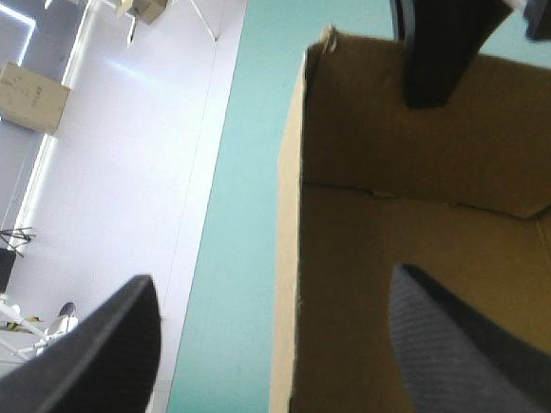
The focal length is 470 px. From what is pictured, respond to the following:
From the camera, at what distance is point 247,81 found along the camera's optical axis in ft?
2.247

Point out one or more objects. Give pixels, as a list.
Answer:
- back wall (291,262)

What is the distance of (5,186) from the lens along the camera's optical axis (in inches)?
216.79

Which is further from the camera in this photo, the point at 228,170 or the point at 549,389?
the point at 228,170

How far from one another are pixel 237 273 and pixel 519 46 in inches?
14.66

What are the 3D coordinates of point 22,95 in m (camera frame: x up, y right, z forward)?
(1.326, -3.010, 5.527)

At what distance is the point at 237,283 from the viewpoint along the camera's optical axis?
560mm

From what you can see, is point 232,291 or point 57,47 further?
point 57,47

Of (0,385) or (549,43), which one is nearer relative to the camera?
(0,385)

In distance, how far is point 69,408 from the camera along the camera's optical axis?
0.072 meters

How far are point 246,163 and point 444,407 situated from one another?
21.37 inches

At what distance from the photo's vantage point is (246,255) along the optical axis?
1.844 ft

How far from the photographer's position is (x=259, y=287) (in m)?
0.525

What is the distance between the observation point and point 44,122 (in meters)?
5.650

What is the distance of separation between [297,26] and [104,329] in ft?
1.978

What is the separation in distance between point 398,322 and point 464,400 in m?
0.032

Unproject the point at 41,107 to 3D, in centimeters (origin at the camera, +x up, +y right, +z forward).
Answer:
(120.3, -284.1, 564.7)

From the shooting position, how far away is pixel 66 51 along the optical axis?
575.3 centimetres
